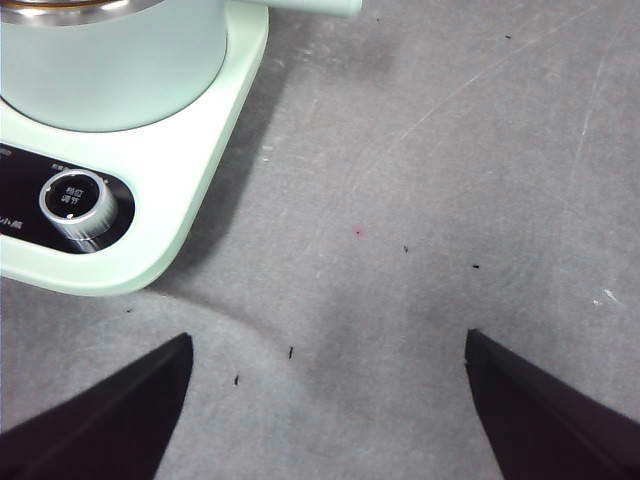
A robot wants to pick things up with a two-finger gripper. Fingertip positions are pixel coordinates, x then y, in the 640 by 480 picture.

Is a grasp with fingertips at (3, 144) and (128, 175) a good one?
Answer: No

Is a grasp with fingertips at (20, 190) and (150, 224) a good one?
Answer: Yes

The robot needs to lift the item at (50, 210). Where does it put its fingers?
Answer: [[81, 257], [89, 167]]

